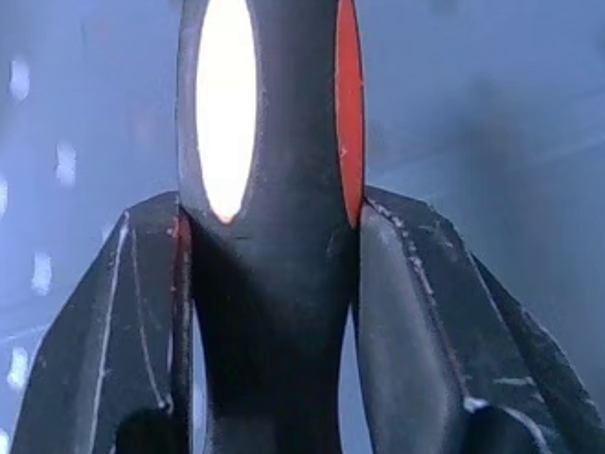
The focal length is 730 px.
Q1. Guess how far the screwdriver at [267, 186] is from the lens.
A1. approx. 8.6 cm

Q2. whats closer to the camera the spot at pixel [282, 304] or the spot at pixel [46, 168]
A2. the spot at pixel [282, 304]

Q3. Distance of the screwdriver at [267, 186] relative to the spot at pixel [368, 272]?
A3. approx. 1.6 cm

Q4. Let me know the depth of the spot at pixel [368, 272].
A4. approx. 8.9 cm

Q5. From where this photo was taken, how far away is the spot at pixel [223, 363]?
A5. approx. 8.9 cm

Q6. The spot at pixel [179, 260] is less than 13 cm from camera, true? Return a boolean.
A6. true

